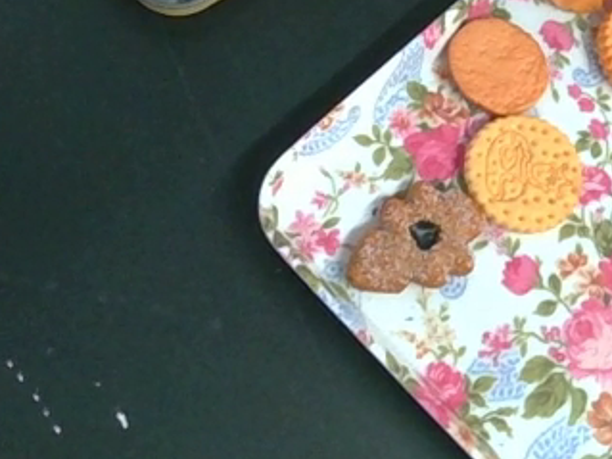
camera depth of the point at <511, 219>: 0.31 meters.
the point at <401, 458> depth value: 0.30 meters.
the point at <275, 137> depth value: 0.32 meters.
the point at <141, 54> distance from lens: 0.32 meters.
